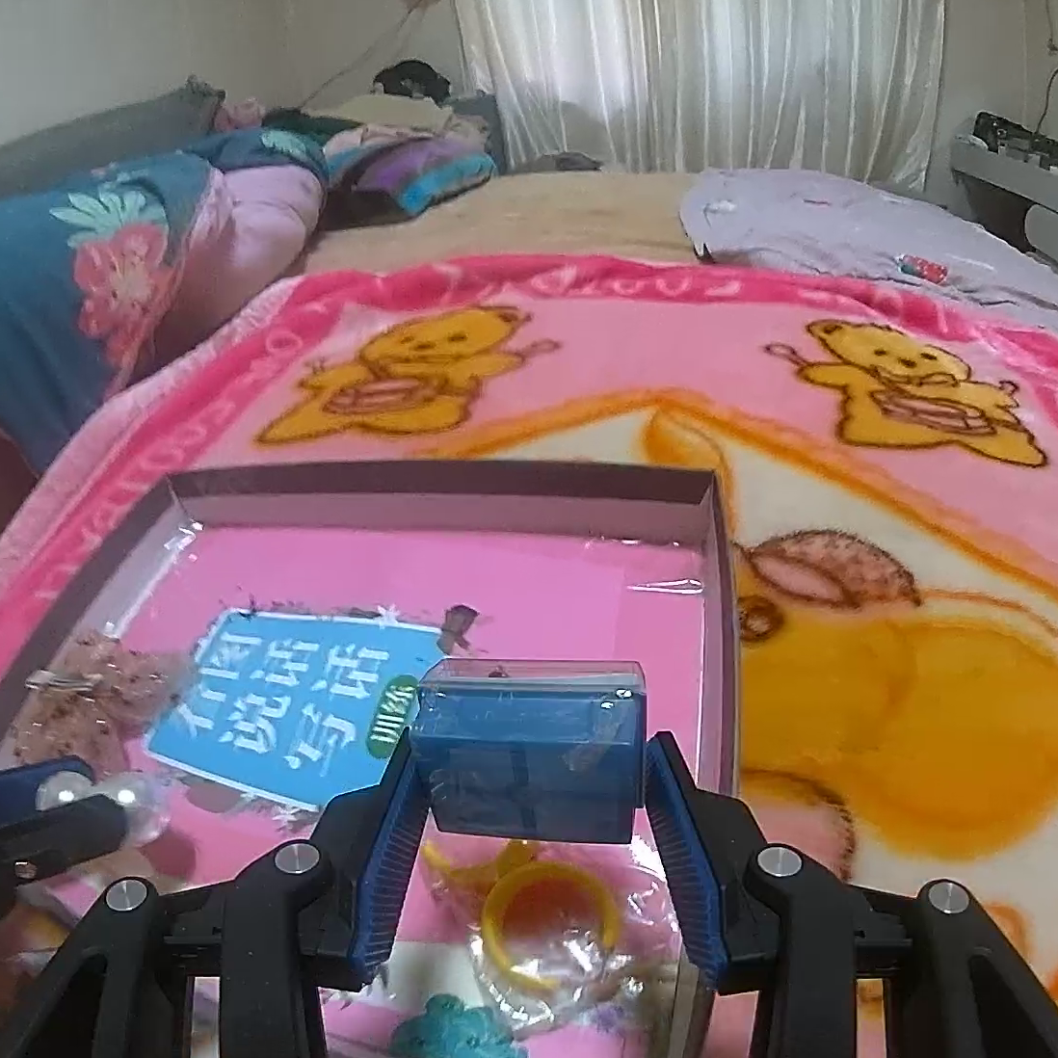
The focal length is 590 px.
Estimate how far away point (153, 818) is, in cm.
14.7
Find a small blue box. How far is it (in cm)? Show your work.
Location: (534, 752)
Edge pixels: (412, 748), (644, 753)
Size in the image = √((644 - 412)² + (753 - 748)²) = 232 px
Physical size ≈ 4.2 cm
Distance = focal length · physical size / size in the image = 590 · 4.2 / 232 = 10.7 cm
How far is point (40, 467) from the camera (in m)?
0.36
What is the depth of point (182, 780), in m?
0.19
